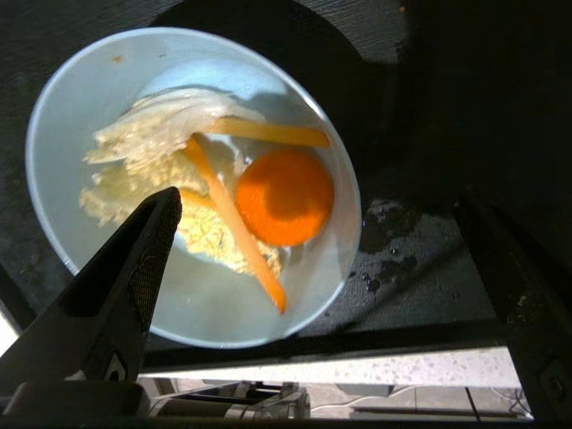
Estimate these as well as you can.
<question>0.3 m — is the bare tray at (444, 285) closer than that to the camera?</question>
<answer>Yes.</answer>
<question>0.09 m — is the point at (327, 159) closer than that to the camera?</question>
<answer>No.</answer>
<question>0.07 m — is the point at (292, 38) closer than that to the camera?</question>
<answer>No.</answer>
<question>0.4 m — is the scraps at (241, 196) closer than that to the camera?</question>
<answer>Yes.</answer>
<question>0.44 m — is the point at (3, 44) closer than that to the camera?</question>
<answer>Yes.</answer>
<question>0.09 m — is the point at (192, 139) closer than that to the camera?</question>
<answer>No.</answer>
